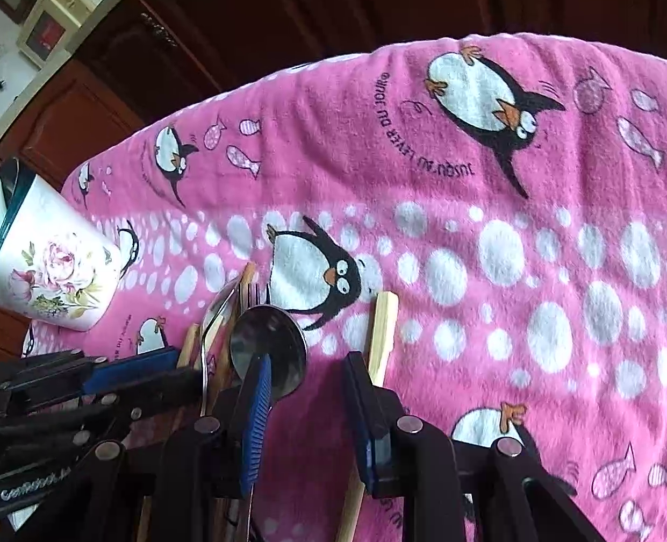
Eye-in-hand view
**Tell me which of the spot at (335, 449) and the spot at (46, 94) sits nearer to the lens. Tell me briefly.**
The spot at (335, 449) is closest.

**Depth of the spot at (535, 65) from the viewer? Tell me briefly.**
Maybe 9.5 centimetres.

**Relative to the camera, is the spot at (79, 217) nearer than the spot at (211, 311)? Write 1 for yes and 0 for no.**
0

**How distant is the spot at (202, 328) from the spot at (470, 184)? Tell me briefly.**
It's about 14.4 centimetres.

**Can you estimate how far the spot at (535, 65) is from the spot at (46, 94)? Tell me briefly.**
Estimated: 117.3 centimetres.

